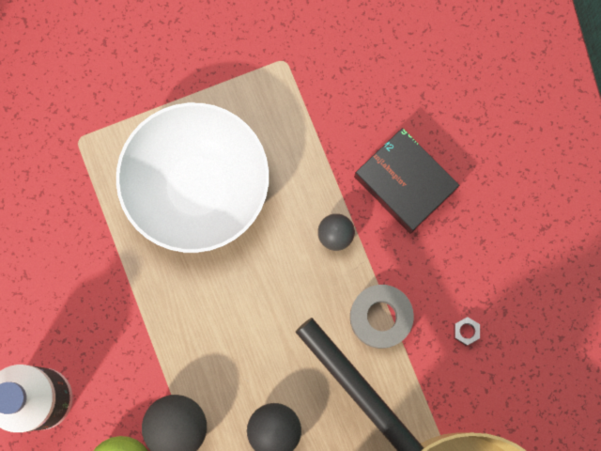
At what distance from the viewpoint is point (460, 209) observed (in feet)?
3.940

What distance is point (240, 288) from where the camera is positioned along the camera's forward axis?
1.186 metres

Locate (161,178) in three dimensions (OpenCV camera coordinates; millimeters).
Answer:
(-152, -51, 1200)

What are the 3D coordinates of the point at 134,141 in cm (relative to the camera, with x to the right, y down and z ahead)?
(-17.6, -8.9, 116.6)

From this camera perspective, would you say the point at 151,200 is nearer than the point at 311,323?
No

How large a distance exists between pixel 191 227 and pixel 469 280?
30.5 centimetres

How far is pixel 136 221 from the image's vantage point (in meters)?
1.152

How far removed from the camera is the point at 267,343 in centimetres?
117.7

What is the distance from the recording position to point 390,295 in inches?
45.93

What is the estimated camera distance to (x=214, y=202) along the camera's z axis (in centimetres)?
119.7

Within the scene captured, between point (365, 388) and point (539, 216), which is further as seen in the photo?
point (539, 216)

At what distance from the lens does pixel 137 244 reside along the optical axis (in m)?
1.194

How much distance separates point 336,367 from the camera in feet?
3.473

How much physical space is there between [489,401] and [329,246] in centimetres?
23.7

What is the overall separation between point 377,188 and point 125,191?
0.876 ft

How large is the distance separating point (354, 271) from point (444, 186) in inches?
5.22

